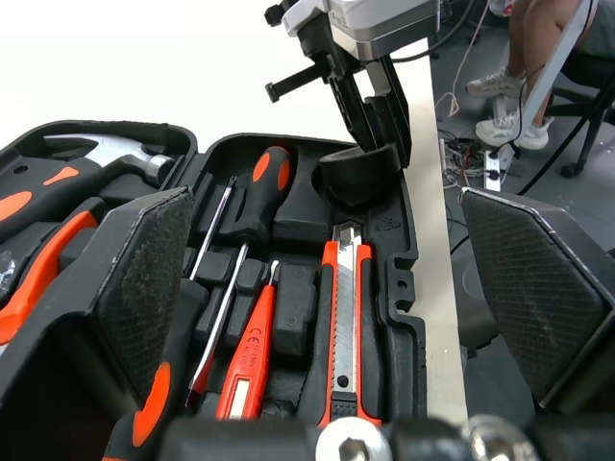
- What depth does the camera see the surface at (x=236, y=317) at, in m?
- approx. 0.193 m
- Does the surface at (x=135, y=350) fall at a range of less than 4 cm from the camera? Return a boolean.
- false
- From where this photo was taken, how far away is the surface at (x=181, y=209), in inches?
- approx. 3.5 in
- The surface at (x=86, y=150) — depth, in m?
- approx. 0.273 m
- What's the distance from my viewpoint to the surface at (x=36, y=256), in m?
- approx. 0.199 m
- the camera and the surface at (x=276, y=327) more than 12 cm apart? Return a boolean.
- true
